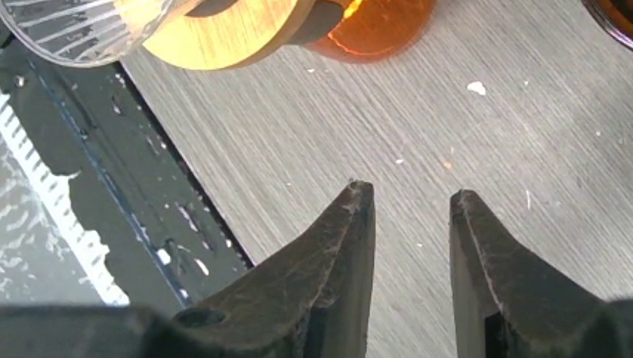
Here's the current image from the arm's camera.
From the camera's viewpoint, the farther of pixel (3, 43) and pixel (392, 271) is pixel (3, 43).
The photo places pixel (30, 277) at a depth of 550 mm.
Depth comparison of pixel (240, 48) and pixel (524, 51): the farther is pixel (524, 51).
